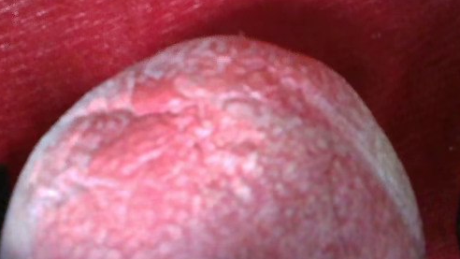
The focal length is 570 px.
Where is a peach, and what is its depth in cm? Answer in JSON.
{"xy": [222, 177], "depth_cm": 7.4}
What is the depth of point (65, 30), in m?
0.120
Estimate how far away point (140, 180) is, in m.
0.075
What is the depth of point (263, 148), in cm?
7.7
